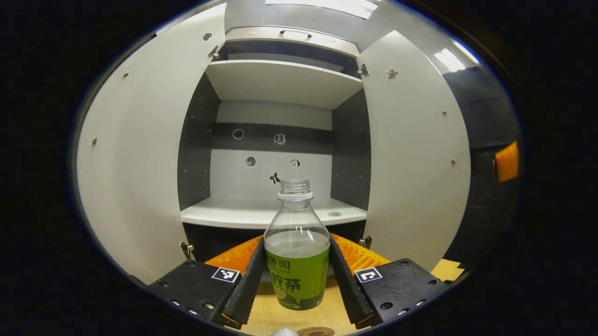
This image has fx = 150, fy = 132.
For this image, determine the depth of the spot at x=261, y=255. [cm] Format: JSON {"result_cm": 10.3}
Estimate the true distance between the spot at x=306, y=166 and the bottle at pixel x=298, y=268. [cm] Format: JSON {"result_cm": 50.2}
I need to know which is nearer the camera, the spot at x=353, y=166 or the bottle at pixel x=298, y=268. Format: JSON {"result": "bottle at pixel x=298, y=268"}
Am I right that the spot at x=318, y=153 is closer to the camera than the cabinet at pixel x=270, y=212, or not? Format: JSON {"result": false}
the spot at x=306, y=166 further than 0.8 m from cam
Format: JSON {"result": false}
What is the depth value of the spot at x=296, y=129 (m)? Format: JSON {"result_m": 0.570}
